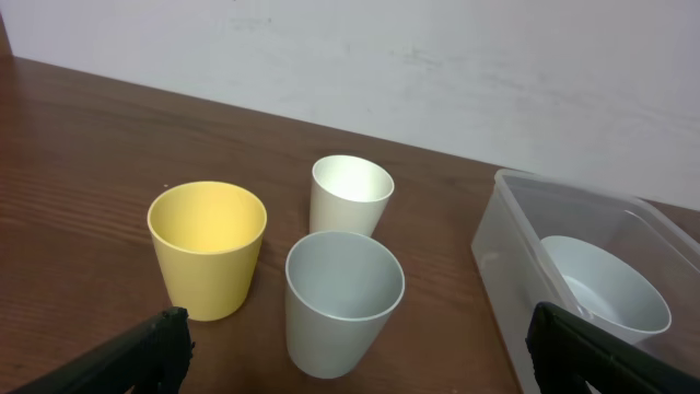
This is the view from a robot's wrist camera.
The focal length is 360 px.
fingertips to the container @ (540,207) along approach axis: 269 mm
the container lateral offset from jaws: Right 204 mm
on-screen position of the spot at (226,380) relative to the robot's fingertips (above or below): Below
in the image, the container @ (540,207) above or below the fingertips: Above
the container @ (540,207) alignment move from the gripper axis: Right 204 mm and down 105 mm
